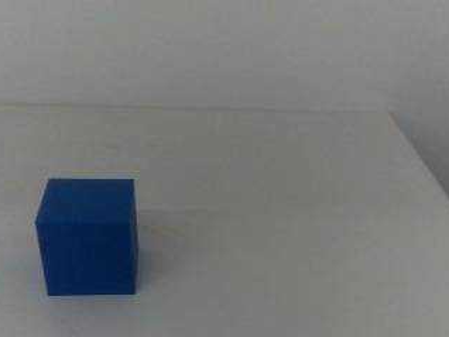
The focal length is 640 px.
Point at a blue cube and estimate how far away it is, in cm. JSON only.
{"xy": [86, 210], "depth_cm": 36.3}
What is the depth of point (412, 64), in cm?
63.4
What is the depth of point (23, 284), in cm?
39.1
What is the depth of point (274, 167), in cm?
54.7
